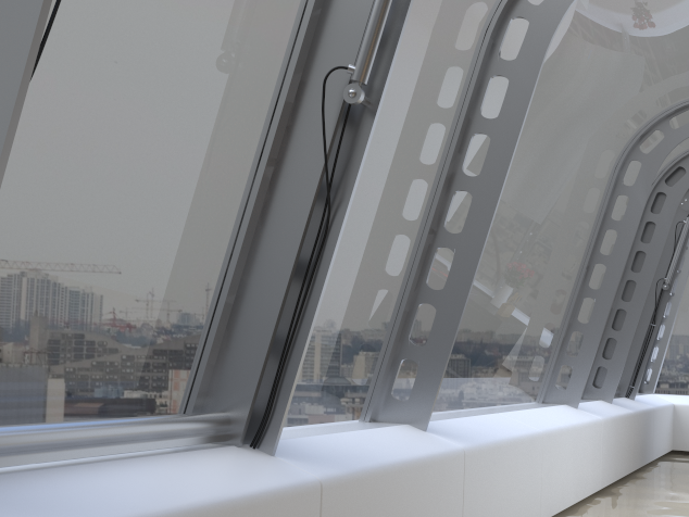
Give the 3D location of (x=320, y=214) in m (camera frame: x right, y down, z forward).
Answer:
(-0.09, -0.15, 3.42)

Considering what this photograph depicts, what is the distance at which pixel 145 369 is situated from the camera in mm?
3158

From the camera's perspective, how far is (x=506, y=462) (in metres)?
5.33

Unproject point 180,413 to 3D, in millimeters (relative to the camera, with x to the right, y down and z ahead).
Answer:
(-581, 551, 3409)

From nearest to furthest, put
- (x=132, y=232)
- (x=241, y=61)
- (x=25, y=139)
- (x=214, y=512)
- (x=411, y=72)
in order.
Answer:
1. (x=25, y=139)
2. (x=214, y=512)
3. (x=132, y=232)
4. (x=241, y=61)
5. (x=411, y=72)

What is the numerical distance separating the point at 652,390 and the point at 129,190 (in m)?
10.7

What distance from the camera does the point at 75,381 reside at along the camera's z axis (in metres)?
2.88

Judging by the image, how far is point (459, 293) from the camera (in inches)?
188

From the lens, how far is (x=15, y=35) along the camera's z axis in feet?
6.61

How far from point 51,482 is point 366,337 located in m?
2.31

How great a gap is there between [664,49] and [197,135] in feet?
14.6

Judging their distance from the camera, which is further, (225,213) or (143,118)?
(225,213)

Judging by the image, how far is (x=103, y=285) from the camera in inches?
113

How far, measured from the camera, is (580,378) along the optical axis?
7.90m

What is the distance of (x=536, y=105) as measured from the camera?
19.0 feet

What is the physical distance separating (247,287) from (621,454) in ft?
20.1

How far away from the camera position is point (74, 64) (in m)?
2.54

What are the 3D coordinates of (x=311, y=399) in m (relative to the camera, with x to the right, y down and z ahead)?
(-0.15, 0.63, 4.28)

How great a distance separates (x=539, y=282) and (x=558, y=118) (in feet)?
4.27

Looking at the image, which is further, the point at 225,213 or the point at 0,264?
the point at 225,213

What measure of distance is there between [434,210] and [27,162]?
8.68 feet

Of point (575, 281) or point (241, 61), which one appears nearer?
point (241, 61)

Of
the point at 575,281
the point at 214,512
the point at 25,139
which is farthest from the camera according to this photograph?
the point at 575,281
